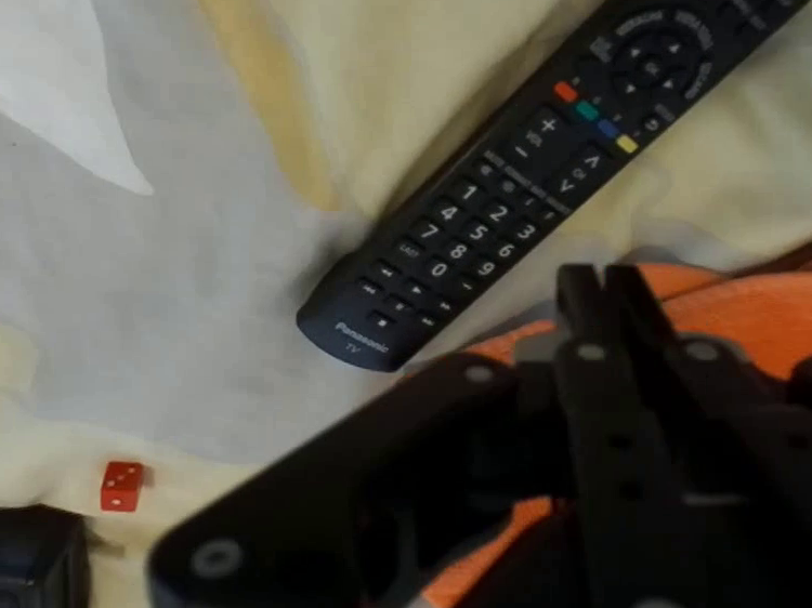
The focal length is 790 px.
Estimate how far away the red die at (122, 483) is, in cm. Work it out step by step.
Actual size: about 2.2 cm
Endpoints: (116, 512), (128, 461)
Size in pixels = sqrt((128 - 116)^2 + (512 - 461)^2) = 52 px
Depth = focal length * actual size / size in pixels = 790 * 2.2 / 52 = 33.4 cm
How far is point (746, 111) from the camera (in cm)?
27.6
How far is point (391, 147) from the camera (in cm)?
28.6
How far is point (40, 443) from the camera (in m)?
0.35
